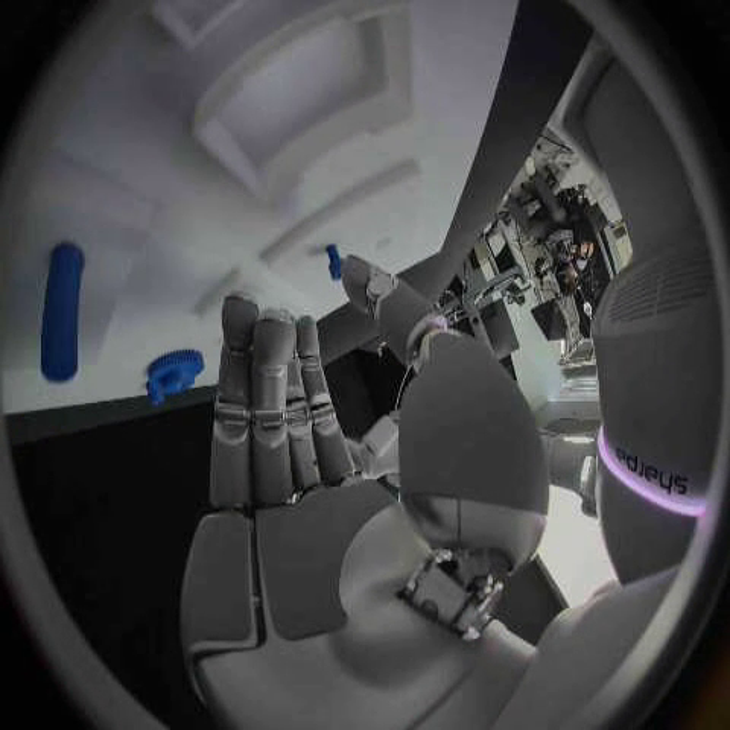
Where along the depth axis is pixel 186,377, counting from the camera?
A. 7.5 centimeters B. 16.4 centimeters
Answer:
B.
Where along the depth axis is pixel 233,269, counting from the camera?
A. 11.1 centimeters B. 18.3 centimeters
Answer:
A.
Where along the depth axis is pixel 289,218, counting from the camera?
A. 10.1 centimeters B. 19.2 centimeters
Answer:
A.
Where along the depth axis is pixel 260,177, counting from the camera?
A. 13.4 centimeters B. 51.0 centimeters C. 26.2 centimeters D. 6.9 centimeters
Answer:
D.
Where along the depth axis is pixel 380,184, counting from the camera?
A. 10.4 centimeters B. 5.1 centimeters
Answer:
A.
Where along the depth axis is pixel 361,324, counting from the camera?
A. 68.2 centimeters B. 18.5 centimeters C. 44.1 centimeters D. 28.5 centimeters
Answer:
C.
